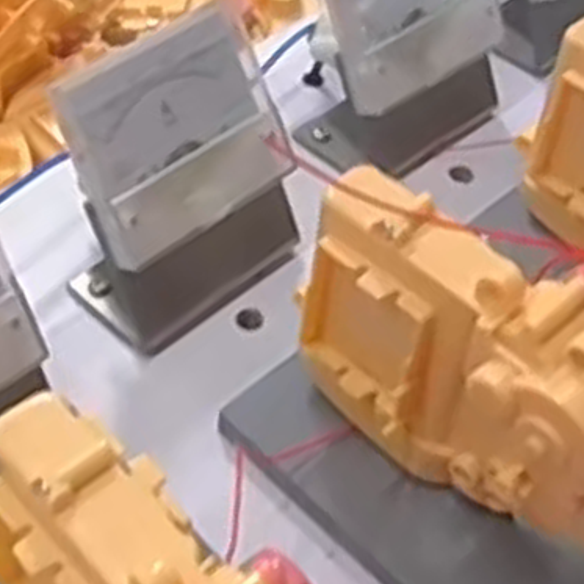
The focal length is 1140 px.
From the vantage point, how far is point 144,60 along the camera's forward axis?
311 millimetres

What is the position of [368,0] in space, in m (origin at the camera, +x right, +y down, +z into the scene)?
(0.024, -0.092, 0.358)

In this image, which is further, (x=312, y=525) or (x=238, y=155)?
(x=238, y=155)

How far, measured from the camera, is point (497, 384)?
0.814 ft

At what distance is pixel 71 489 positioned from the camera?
8.41 inches

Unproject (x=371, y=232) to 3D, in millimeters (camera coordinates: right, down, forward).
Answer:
(18, -14, 264)

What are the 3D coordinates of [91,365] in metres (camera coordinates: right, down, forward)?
(-0.058, 0.021, 0.329)

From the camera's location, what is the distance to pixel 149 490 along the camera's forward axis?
222 millimetres

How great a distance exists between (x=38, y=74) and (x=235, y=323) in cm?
18.1

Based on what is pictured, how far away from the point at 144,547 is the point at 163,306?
127mm

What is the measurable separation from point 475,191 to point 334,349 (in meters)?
0.115

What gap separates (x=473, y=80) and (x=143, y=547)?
248 mm

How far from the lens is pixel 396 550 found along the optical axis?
295mm

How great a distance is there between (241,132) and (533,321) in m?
0.121

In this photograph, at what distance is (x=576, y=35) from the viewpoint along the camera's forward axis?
12.70 inches

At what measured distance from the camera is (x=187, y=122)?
32.2 centimetres

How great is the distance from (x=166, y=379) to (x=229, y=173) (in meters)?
0.063

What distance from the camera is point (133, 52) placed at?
30.7 centimetres

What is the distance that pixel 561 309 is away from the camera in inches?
9.76
